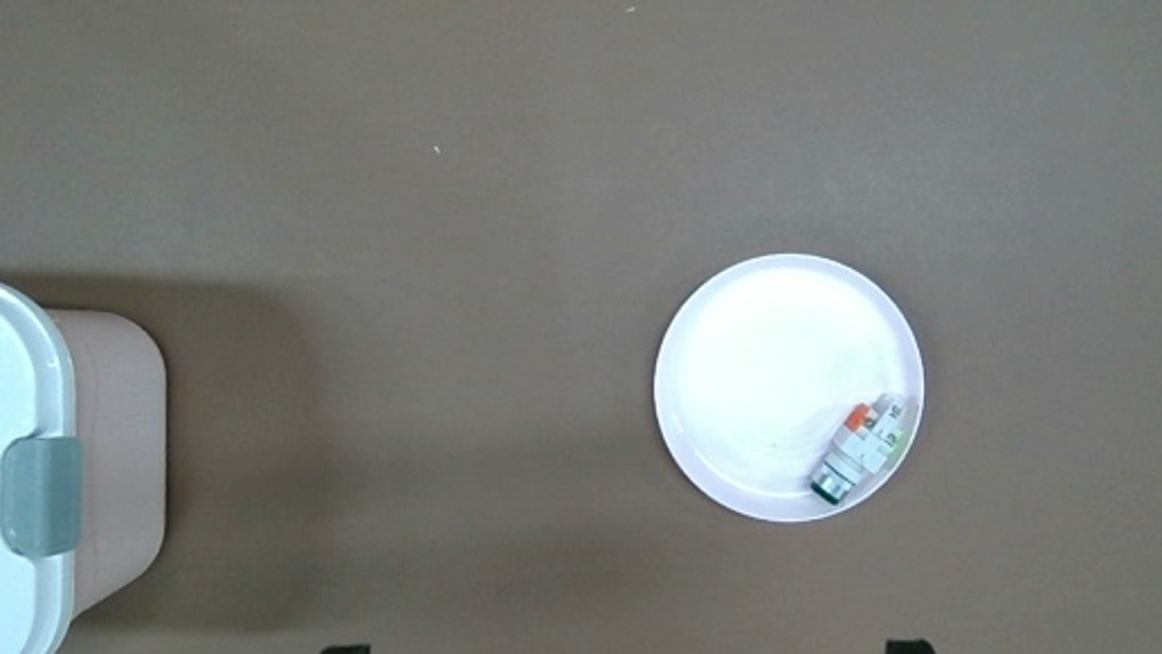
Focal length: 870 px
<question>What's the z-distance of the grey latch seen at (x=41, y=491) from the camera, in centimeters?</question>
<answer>About 46.9 centimeters.</answer>
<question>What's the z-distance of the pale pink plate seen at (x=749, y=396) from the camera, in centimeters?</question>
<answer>About 61.3 centimeters.</answer>
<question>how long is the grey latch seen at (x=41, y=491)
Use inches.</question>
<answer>Around 2.6 inches, longest side.</answer>
